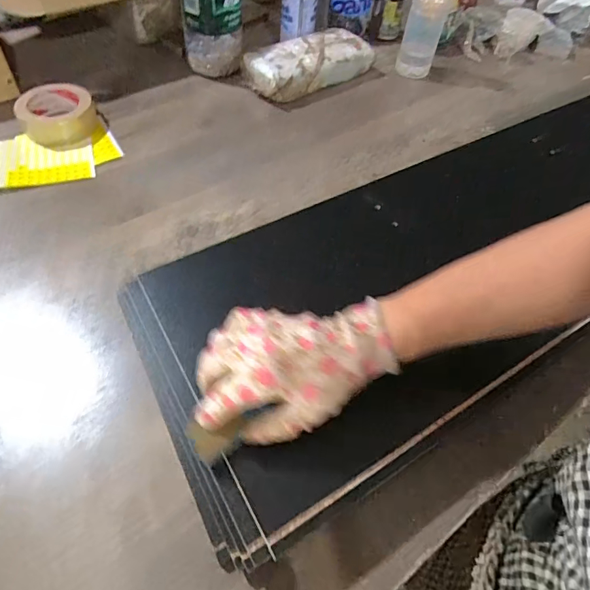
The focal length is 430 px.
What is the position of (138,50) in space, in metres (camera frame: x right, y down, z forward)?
(-0.321, -0.502, 0.842)

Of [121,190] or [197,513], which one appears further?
[121,190]

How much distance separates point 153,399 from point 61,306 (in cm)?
16.9

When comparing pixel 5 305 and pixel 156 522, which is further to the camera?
pixel 5 305

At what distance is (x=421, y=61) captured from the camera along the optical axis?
0.854 metres

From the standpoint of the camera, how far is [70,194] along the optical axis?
0.584 metres

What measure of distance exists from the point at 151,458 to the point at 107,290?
20.2 cm

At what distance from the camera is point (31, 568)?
0.361 m

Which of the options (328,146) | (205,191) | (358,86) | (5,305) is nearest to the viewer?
(5,305)

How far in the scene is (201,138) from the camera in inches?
26.66

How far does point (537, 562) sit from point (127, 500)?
0.334 metres

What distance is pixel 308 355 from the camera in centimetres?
31.4

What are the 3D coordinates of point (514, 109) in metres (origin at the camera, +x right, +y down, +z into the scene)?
(0.419, -0.360, 0.818)

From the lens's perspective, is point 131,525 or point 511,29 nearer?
point 131,525

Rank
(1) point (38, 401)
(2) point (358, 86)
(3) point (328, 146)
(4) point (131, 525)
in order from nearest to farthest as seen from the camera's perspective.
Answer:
(4) point (131, 525)
(1) point (38, 401)
(3) point (328, 146)
(2) point (358, 86)

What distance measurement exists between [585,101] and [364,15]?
1.575ft

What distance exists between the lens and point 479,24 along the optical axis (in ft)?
3.059

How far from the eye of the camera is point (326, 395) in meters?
0.321

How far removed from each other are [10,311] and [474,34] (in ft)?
3.394

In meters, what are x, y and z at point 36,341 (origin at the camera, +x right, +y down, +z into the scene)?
(-0.279, 0.048, 0.467)

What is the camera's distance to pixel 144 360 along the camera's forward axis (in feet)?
1.459

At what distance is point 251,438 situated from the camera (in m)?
0.343

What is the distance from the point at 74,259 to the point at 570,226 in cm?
52.1
